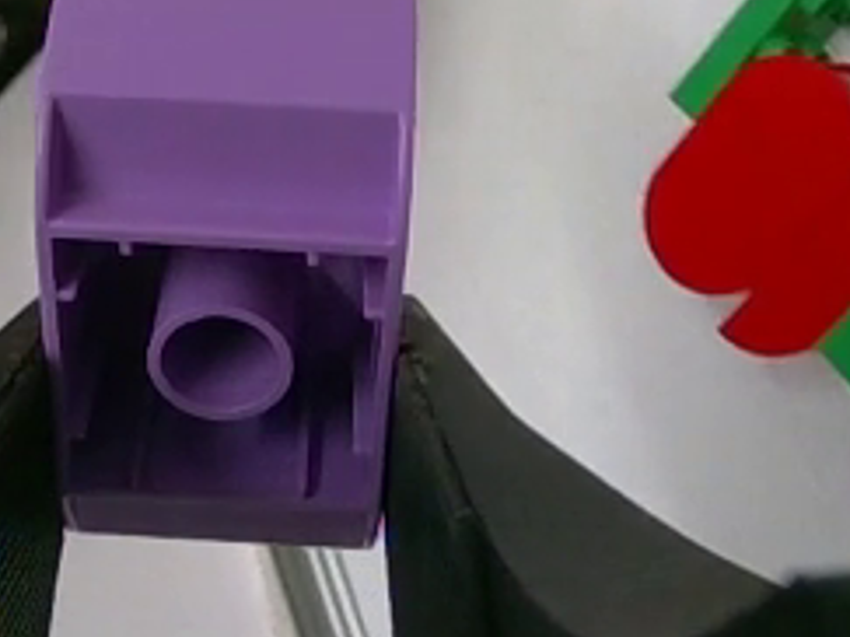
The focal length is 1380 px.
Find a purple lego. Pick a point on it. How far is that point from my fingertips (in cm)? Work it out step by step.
Where the fingertips would meet: at (229, 327), depth ≈ 14.9 cm
Purple lego: at (229, 75), depth ≈ 11.5 cm
Ahead = object depth - fingertip depth = 11.5 - 14.9 = -3.4 cm
Right of the fingertips ≈ 0.1 cm
Down from the fingertips ≈ -2.5 cm
Straight-line distance = √(ahead² + right² + down²) = √((-3.4)² + 0.1² + (-2.5)²) = 4.2 cm
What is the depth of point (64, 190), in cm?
11.8
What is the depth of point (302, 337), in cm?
13.1
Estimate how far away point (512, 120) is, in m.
0.409
